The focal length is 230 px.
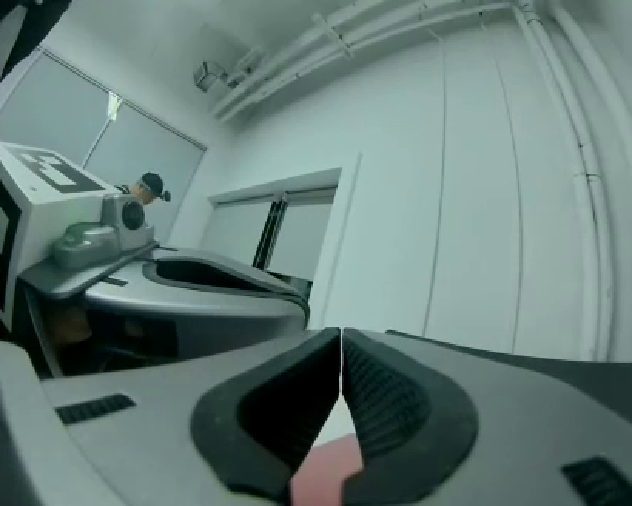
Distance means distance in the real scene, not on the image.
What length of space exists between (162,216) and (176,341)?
300.6cm

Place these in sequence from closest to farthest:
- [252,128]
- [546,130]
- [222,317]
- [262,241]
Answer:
[222,317] → [546,130] → [262,241] → [252,128]

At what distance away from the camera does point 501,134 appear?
27.89 inches

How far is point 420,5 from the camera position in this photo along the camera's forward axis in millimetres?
847

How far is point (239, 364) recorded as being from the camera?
0.253ft

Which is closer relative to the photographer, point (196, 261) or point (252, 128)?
point (196, 261)

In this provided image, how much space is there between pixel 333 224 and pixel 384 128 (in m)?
0.629

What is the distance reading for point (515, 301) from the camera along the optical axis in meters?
0.606

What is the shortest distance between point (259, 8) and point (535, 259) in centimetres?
312.6

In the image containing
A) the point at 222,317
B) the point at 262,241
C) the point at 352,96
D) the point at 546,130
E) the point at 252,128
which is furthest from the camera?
the point at 252,128

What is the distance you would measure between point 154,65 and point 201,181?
5.181 feet

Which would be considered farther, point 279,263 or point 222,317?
point 279,263

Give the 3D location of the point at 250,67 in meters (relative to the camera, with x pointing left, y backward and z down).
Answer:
(0.779, -2.027, -1.982)

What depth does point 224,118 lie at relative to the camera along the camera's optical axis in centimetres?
254.8

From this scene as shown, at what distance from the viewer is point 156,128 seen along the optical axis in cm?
225.8

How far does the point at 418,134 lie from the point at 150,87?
304.4 centimetres

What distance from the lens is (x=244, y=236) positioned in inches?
84.84

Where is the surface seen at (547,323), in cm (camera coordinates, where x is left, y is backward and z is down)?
(-70.4, -52.0, 25.4)

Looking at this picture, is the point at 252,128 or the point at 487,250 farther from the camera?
the point at 252,128

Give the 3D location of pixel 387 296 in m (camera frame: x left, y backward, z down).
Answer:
(-0.290, -0.932, 0.186)

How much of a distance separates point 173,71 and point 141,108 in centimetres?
62.1

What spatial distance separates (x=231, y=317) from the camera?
0.318ft

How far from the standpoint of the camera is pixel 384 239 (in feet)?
3.301
